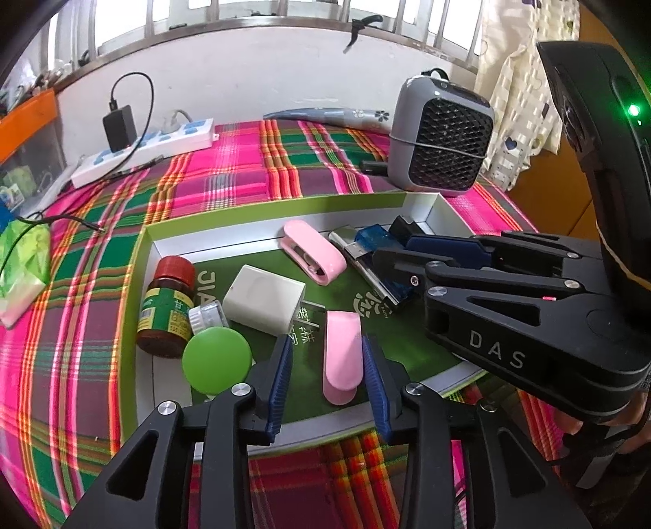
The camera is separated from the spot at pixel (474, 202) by 27.6 centimeters.
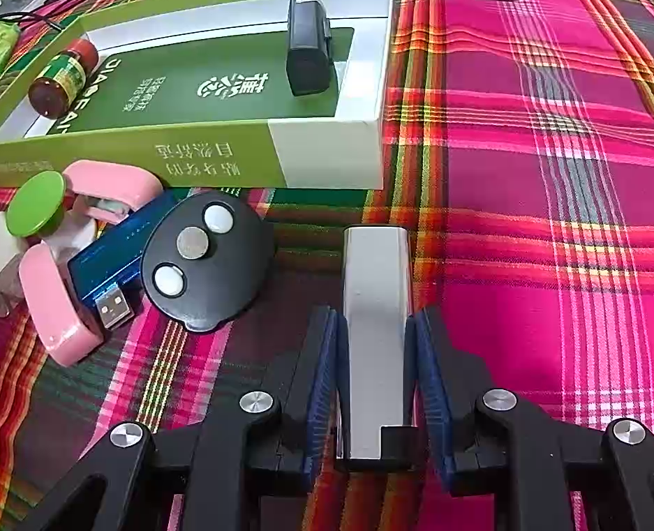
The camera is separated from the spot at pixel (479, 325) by 12.6 centimeters.
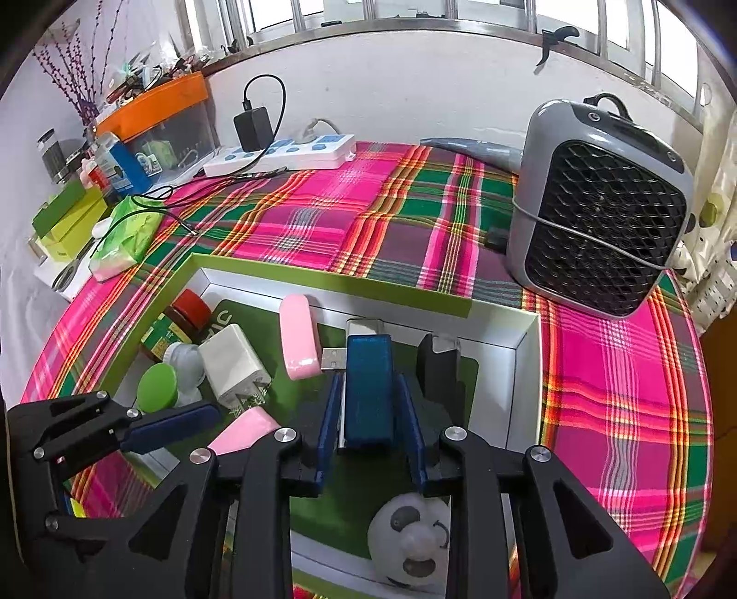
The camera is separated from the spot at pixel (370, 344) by 12.8 centimeters.
